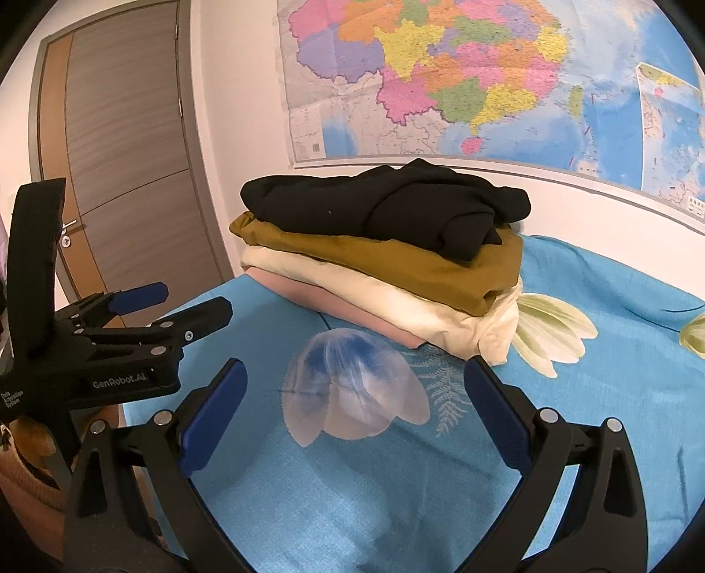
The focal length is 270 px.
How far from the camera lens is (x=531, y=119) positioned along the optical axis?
0.251m

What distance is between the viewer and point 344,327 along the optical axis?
11.61 inches

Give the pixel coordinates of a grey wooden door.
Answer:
(124,145)

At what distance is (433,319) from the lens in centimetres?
23.0

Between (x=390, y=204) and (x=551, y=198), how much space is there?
249 mm

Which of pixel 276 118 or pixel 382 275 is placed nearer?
pixel 382 275

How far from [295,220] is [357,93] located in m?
0.339

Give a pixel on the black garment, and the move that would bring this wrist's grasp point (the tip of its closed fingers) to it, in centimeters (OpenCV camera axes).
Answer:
(384, 206), offset (2.7, -11.0, 11.2)

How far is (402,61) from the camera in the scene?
0.339m

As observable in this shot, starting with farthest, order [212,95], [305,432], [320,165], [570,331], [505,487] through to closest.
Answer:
[212,95] > [320,165] > [570,331] > [305,432] > [505,487]

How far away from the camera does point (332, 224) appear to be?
276 mm

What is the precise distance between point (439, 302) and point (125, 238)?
1.345 meters

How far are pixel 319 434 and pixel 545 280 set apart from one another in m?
0.327

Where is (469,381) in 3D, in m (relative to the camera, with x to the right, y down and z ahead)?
(0.048, 0.039, 0.100)

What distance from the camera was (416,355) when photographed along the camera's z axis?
9.57 inches

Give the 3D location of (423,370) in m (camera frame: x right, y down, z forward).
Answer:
(0.061, 0.073, 0.227)

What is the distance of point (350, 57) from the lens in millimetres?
398

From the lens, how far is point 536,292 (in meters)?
0.284

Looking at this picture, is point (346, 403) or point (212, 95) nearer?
point (346, 403)
